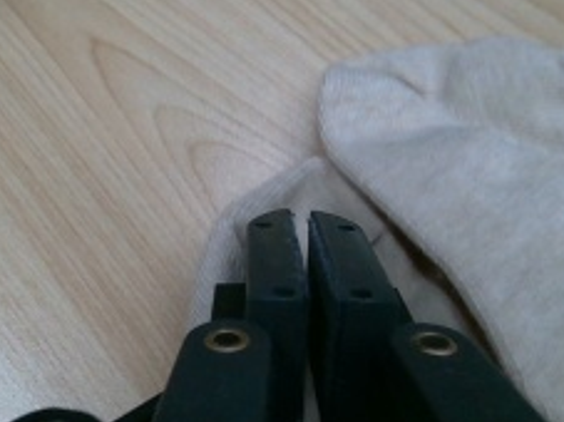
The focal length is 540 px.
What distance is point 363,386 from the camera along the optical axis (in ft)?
0.25

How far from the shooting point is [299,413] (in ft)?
0.25

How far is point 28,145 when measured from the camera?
0.425 feet

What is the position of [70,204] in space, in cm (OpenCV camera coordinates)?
(-4.8, -0.1, 12.1)

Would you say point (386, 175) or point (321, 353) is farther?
point (386, 175)

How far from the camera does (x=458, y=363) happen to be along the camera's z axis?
0.07 metres

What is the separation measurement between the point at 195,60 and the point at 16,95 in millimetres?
47

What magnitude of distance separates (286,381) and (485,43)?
10.9cm

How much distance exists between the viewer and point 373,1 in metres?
0.17

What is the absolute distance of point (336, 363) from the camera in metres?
0.07

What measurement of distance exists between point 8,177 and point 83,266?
0.03 metres

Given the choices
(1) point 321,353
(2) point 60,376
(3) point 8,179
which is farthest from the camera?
(3) point 8,179

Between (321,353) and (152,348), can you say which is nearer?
(321,353)

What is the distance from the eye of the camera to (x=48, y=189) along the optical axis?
0.12 metres

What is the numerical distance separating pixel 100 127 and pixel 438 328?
97 millimetres

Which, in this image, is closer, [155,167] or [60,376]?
[60,376]

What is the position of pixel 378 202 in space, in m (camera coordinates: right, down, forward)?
(0.019, -0.002, 0.107)

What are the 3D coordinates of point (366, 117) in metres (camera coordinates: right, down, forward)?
(0.019, -0.021, 0.124)

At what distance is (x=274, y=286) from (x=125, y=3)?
0.12m

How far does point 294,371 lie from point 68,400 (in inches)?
1.99

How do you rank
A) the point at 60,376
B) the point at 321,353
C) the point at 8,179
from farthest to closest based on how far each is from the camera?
the point at 8,179 > the point at 60,376 > the point at 321,353

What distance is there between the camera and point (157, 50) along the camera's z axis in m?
0.15

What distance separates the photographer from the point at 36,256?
4.48 inches
